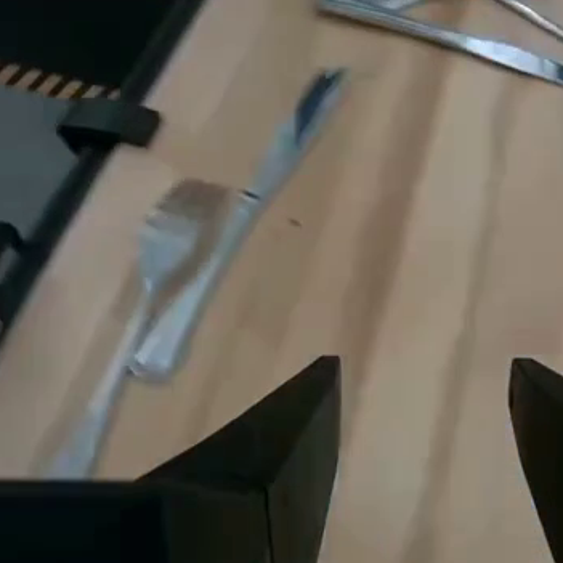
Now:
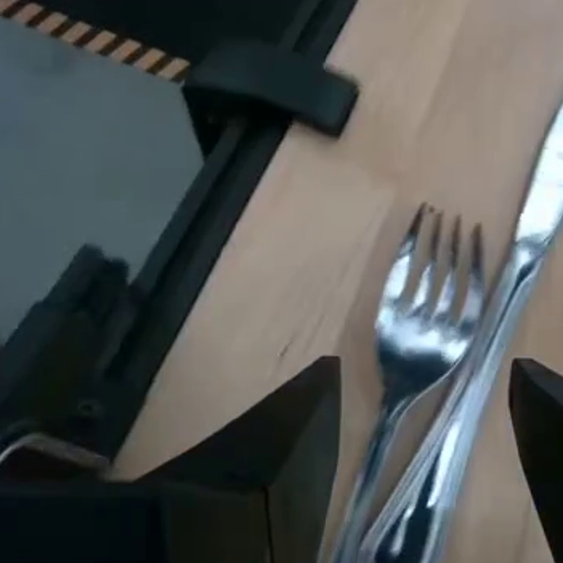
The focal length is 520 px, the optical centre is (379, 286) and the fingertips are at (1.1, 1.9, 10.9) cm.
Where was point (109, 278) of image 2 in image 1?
out of view
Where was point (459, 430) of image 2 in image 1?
[188, 299]
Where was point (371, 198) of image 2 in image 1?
[164, 179]
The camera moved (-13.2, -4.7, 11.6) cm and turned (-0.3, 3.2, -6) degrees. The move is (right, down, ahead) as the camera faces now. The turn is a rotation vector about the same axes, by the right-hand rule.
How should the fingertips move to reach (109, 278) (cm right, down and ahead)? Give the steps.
In image 1: out of view, so can't triangulate
Depth by eye ≈ 12.4 cm
Right of the camera = (x - centre x) · depth / focal length = (109 - 379) · 12.4 / 520 = -6.4 cm
Down from the camera = (y - centre y) · depth / focal length = (278 - 286) · 12.4 / 520 = -0.2 cm
From the fingertips = (right, down, depth) - fingertips = (-6.4, -0.2, 12.4) - (1.1, 1.9, 10.9) = (-7.5, -2.1, 1.5) cm
Would closing now pinch that exact spot? no
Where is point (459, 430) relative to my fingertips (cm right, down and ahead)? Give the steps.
In image 1: (188, 299)
Lens distortion: small
With the camera's turn undone = (188, 299) rotated by (0.3, -3.2, 6) degrees = (154, 275)
Parallax in x = 154 - 459 = -305 px
Pixels from centre = 154 - 379 = -225 px
Depth = (focal length · move right - pixels from centre · move ahead) / parallax = (520 · (-13.2) - (-225) · 11.6) / (-305) = (-6864 - (-2610)) / (-305) = -4254 / (-305) = 13.9 cm
Right of the camera = (x - centre x) · depth / focal length = (459 - 379) · 13.9 / 520 = 2.1 cm
Down from the camera = (y - centre y) · depth / focal length = (430 - 286) · 13.9 / 520 = 3.8 cm
From the fingertips = (right, down, depth) - fingertips = (2.1, 3.8, 13.9) - (1.1, 1.9, 10.9) = (1.0, 1.9, 3.0) cm
Would closing now pinch that exact spot? no
